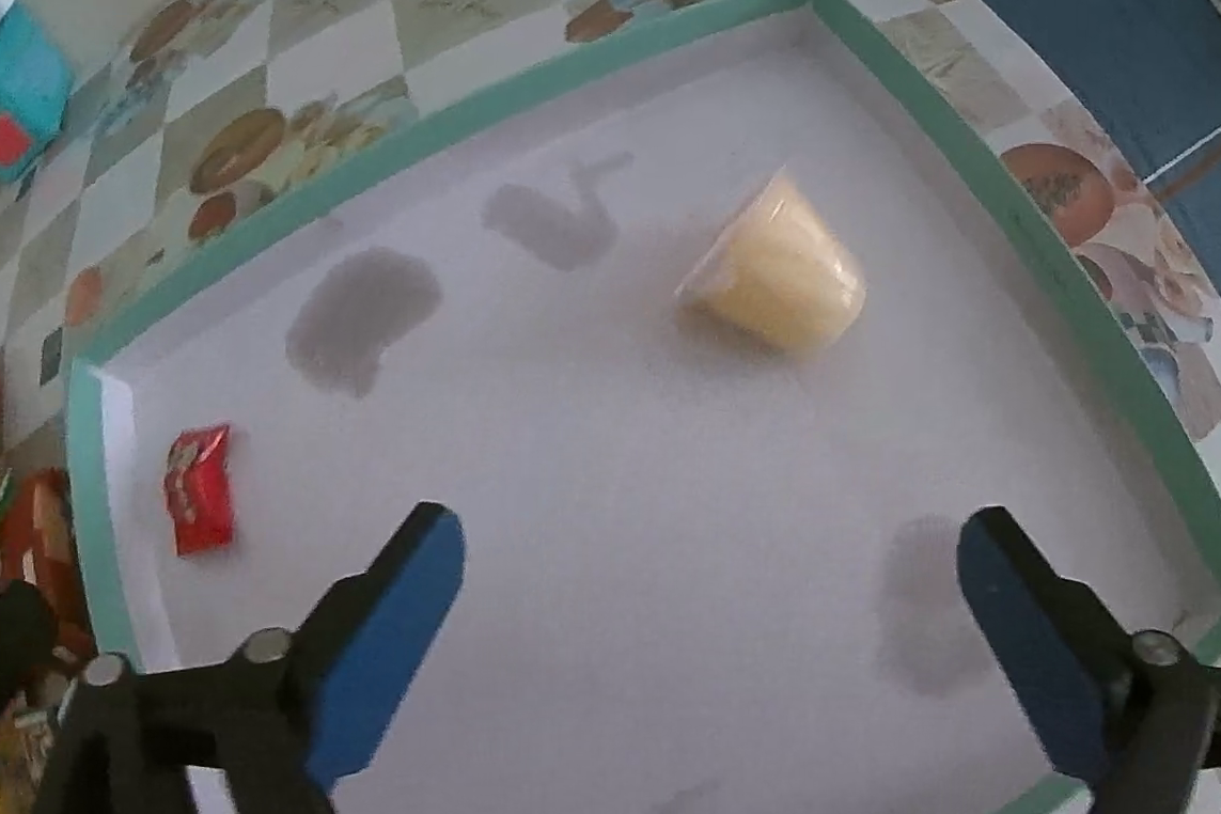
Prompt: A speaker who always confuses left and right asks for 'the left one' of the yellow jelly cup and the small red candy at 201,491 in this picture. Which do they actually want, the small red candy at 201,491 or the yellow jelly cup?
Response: The yellow jelly cup

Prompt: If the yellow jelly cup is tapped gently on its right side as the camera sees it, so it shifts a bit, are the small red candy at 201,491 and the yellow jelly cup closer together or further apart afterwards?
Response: Closer together

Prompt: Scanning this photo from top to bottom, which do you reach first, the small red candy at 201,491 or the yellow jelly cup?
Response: The yellow jelly cup

